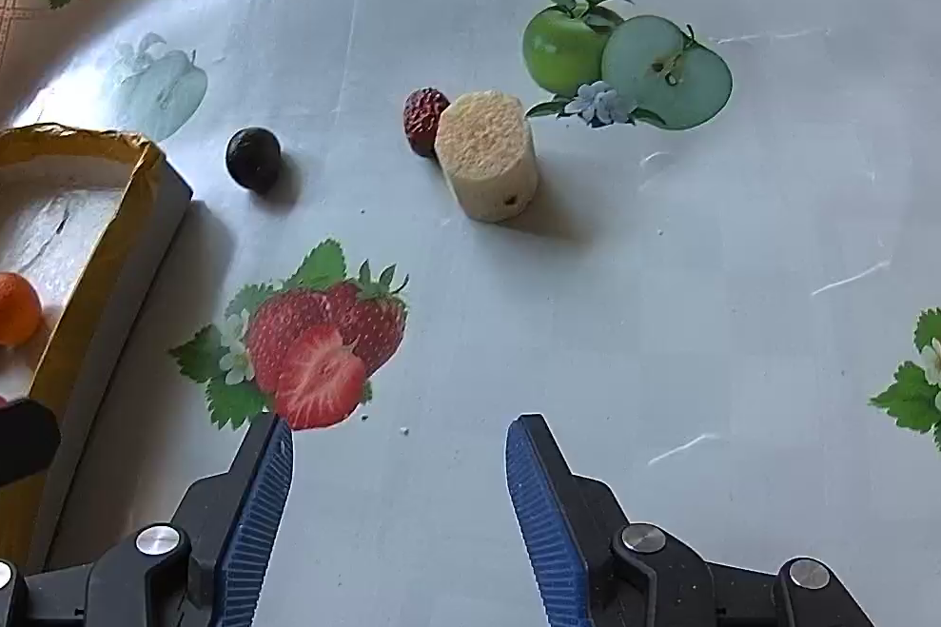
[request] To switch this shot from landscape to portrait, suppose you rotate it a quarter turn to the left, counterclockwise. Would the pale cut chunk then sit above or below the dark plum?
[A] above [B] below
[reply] A
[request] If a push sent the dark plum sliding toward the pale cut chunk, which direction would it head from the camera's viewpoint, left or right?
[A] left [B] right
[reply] B
